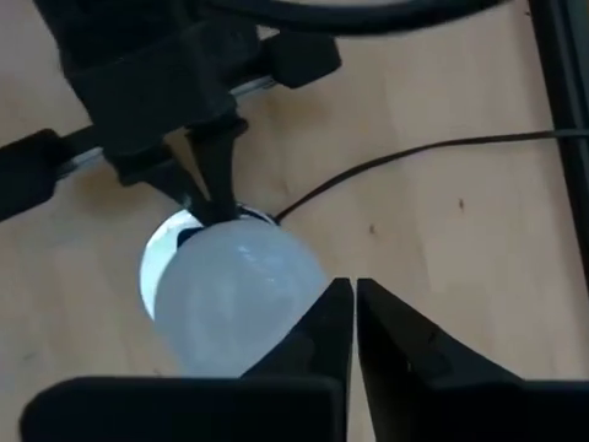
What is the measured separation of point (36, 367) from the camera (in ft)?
0.840

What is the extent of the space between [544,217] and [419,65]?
0.492 ft

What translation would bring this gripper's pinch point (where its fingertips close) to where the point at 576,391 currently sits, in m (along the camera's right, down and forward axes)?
(0.009, -0.004, -0.075)

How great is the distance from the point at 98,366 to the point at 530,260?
0.317 m

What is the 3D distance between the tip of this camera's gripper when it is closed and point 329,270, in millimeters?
173

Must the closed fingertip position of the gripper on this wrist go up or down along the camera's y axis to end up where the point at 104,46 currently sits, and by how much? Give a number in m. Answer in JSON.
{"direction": "up", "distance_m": 0.078}

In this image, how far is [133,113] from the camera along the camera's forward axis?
0.148 meters

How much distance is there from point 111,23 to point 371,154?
186 millimetres

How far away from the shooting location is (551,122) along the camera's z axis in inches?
11.62

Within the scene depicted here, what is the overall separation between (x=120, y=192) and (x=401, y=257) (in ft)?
0.645

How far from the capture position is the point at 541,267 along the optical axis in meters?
0.300

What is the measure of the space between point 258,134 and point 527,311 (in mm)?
243

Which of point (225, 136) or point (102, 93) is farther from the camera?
point (225, 136)

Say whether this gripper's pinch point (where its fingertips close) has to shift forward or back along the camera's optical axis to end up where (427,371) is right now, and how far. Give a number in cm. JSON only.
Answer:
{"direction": "back", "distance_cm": 5.0}

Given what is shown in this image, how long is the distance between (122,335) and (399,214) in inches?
8.06

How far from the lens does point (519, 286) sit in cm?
29.8

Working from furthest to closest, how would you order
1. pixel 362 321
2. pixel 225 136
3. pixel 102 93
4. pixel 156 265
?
1. pixel 156 265
2. pixel 225 136
3. pixel 102 93
4. pixel 362 321

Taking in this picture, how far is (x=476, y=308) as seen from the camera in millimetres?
294

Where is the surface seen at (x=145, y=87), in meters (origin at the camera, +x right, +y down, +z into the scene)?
(-0.052, -0.047, 0.143)

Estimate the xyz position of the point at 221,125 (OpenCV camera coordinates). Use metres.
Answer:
(-0.037, -0.049, 0.208)

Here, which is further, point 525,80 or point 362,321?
point 525,80

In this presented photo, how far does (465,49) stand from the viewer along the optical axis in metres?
0.289

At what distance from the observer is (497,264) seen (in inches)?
11.64

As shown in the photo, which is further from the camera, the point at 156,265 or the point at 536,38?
the point at 536,38

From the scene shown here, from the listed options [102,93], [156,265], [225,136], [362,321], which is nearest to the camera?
[362,321]

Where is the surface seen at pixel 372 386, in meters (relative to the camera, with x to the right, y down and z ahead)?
(0.017, 0.035, 0.084)

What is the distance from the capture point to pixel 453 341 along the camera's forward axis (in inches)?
2.70
